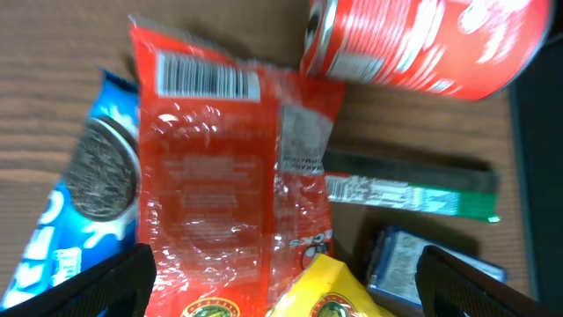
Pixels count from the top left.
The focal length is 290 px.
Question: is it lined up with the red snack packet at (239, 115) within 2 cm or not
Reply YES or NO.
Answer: NO

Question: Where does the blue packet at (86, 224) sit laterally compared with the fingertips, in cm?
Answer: left: 9.0 cm

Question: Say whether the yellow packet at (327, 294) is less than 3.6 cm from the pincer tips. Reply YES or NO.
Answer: NO

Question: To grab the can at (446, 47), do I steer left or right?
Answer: right

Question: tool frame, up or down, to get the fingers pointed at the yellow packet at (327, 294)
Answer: down

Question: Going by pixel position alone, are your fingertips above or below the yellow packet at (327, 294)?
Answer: above

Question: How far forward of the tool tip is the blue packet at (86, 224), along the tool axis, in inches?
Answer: 1.3 in

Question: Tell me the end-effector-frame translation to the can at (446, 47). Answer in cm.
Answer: right: 7.5 cm, up: 6.1 cm and forward: 6.8 cm

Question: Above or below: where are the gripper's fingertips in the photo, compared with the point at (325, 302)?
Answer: above

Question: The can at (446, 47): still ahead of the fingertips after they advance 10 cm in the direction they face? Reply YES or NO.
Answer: NO

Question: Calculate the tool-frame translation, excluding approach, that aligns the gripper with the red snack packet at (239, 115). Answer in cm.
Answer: left: 1.9 cm and up: 3.4 cm

